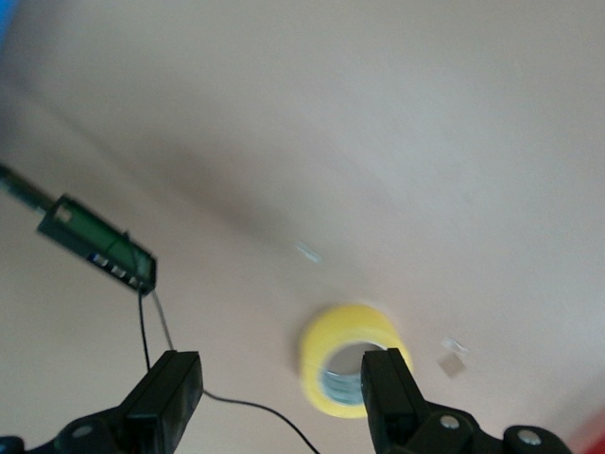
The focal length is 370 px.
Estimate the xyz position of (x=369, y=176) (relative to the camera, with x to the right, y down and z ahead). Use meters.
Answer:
(0.064, -0.055, 0.369)

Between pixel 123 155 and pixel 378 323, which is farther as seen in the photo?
pixel 378 323

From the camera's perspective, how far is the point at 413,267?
0.398 meters

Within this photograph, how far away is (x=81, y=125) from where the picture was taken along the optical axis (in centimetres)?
34.2

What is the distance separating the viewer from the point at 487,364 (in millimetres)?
438

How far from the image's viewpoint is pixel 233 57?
333 millimetres

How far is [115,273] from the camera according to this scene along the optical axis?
0.287 metres

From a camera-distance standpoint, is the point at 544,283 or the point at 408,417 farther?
the point at 544,283

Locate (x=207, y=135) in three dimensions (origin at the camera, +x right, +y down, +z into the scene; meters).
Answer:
(-0.094, -0.091, 0.351)

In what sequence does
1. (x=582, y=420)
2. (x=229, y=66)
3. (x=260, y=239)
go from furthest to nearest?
(x=582, y=420) → (x=260, y=239) → (x=229, y=66)

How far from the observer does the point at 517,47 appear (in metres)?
0.342

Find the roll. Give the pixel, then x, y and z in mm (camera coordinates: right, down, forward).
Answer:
(352, 358), at (54, 148, 423)

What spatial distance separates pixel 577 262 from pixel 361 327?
9.99 inches

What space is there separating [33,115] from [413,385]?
393 mm

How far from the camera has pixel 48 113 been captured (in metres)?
0.337

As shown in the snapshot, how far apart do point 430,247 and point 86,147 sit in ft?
1.181

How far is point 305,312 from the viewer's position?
407 millimetres

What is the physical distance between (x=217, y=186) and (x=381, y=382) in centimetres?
27.9
